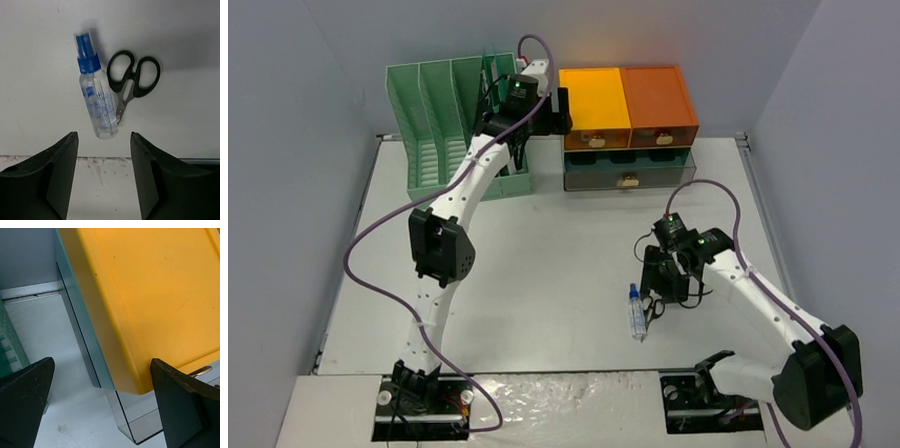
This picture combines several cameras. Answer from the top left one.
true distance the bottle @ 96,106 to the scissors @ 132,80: 5.2 cm
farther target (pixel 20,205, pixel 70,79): pixel 70,79
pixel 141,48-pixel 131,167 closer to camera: pixel 141,48
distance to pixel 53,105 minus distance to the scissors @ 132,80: 4.0 cm
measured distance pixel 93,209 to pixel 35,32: 39.3 cm
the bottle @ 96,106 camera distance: 21.2 cm
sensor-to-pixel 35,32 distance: 19.2 cm
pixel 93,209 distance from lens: 42.0 cm
